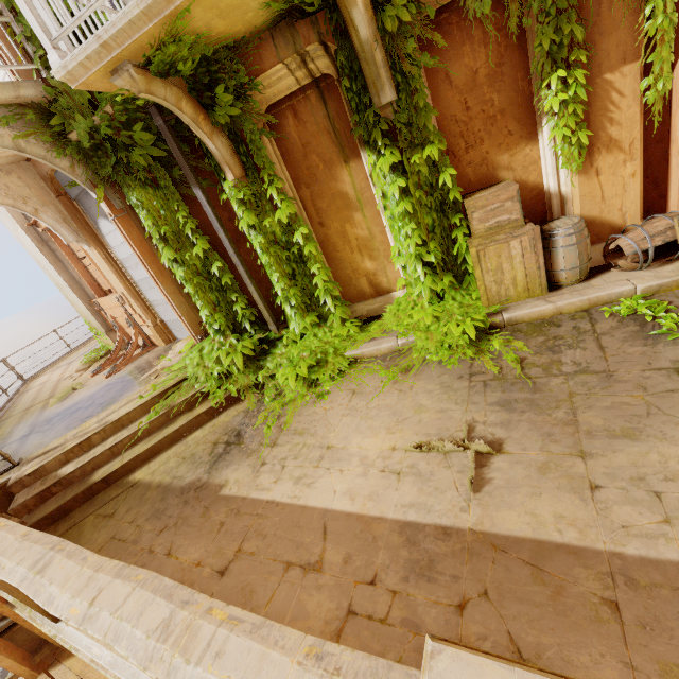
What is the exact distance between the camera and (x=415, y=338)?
16.5 ft

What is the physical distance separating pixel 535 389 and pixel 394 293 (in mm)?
2997

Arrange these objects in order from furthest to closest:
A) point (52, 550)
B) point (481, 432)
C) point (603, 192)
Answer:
point (603, 192), point (481, 432), point (52, 550)

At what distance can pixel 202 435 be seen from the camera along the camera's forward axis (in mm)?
5387

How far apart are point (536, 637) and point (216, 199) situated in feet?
21.3

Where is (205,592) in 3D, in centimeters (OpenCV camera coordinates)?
(-122, 230, 308)

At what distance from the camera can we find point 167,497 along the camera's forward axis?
14.6 ft

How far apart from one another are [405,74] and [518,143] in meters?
1.75

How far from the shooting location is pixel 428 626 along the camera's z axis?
88.6 inches

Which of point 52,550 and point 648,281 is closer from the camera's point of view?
point 52,550

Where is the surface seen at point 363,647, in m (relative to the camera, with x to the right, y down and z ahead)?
(0.16, 2.08, 2.29)

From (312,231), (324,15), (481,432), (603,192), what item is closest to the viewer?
(481,432)

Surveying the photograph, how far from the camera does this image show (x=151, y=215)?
5672 millimetres

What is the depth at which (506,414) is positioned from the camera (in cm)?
345

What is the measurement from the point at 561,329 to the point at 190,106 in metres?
5.39

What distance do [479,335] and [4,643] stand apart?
9.48 metres

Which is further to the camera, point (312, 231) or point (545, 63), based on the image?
point (312, 231)

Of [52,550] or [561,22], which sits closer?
[52,550]

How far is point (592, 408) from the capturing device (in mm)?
3121

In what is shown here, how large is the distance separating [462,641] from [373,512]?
1.12 metres

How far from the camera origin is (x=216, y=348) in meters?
6.34

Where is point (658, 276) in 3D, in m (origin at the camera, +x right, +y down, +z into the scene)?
(3.83, -0.76, 4.08)

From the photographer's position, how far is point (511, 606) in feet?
7.12
